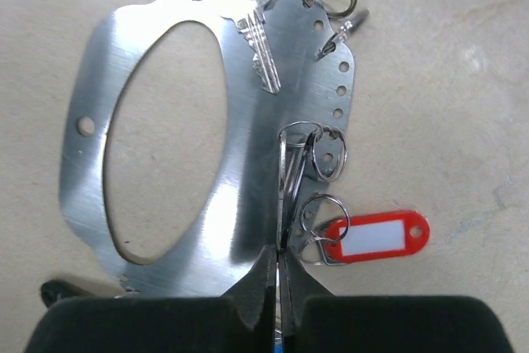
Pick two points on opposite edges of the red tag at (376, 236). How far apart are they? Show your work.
Real size ≈ 2.2 cm
Endpoints: (374, 214), (379, 258)
Size in pixels = √((379 - 374)² + (258 - 214)²) = 44 px
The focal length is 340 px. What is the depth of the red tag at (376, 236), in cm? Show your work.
Depth = focal length · real size / size in pixels = 340 · 2.2 / 44 = 17.0 cm
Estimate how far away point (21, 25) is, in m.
0.141
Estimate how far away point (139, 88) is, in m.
0.147
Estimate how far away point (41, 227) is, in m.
0.166
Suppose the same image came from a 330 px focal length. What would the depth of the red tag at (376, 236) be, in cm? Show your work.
Depth = focal length · real size / size in pixels = 330 · 2.2 / 44 = 16.5 cm
